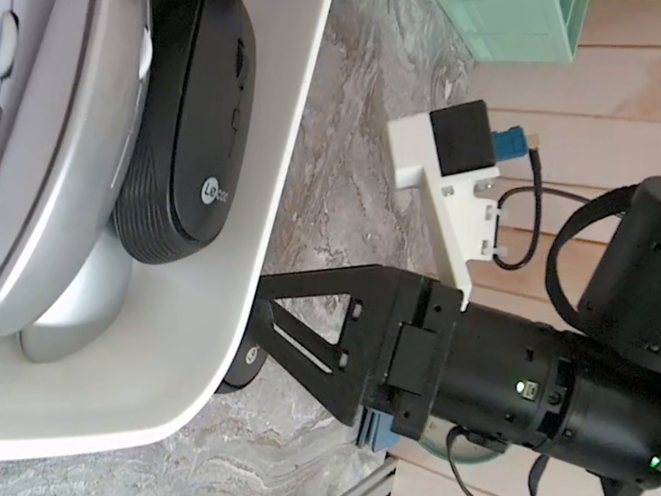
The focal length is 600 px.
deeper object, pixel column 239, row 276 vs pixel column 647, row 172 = pixel column 647, row 172
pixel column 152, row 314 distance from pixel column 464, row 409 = 0.148 m
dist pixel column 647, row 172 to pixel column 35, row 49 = 0.662 m
